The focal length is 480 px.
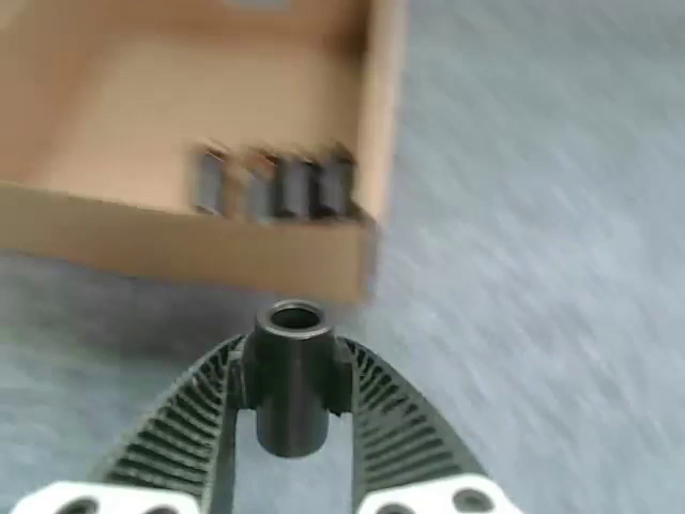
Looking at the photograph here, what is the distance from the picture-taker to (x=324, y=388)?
4.62 inches

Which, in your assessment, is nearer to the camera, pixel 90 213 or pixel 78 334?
pixel 90 213

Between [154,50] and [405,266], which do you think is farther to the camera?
[154,50]

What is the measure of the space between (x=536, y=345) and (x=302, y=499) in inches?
4.66

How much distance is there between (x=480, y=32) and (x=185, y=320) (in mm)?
279

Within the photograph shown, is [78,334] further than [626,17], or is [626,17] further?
[626,17]

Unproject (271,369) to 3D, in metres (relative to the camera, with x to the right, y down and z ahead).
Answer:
(-0.019, 0.026, 0.112)

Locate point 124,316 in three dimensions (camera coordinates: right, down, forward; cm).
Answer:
(-10.5, 2.7, 22.4)

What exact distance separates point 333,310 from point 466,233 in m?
0.08

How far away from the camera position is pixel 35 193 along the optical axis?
0.18 m

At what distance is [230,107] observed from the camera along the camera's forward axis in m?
0.29

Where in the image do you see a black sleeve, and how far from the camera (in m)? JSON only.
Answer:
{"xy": [289, 375], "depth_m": 0.111}

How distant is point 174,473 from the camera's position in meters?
0.08

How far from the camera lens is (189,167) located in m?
0.27

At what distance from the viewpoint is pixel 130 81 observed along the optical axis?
30.2cm

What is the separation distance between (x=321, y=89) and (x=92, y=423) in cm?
22.4

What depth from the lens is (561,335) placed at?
21.8cm

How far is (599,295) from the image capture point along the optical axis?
0.753 feet
